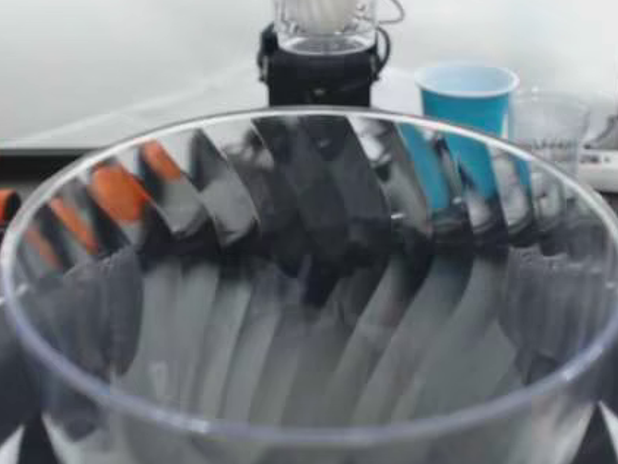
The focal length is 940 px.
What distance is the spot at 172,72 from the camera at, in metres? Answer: 1.013m
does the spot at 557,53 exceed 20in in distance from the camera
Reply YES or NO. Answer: YES
